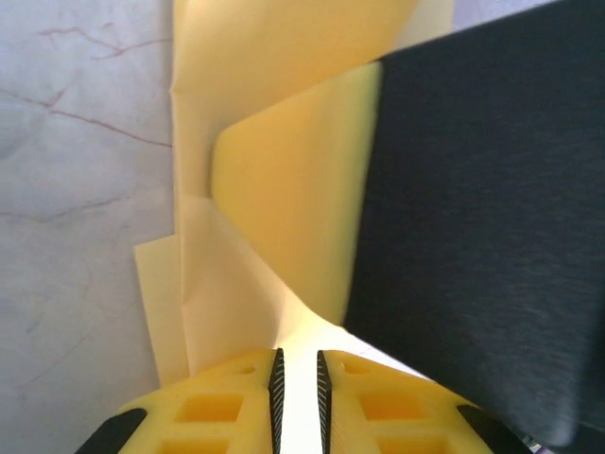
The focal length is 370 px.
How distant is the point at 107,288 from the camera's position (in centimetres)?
6.8

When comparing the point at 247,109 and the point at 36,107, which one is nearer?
the point at 36,107

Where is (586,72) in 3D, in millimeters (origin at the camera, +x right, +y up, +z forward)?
(27, 15, 35)

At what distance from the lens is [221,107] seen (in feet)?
0.247

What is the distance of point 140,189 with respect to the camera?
0.068 meters

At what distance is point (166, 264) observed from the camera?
0.246 feet

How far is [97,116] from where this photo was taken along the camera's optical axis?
0.061m

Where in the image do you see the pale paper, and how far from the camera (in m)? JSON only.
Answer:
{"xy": [196, 161], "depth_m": 0.074}

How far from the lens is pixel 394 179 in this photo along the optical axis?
4.4 cm

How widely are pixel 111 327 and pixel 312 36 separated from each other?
0.250ft

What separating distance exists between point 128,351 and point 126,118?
4.5 cm

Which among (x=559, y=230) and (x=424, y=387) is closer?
(x=559, y=230)

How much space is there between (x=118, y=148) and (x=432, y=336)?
58 millimetres

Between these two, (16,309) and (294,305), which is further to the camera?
(294,305)

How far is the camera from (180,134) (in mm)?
71

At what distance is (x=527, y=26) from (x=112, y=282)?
0.072 m

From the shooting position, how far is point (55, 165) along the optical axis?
5.8 cm

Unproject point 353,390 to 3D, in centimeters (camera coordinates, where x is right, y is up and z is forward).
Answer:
(1.0, -3.0, 6.8)
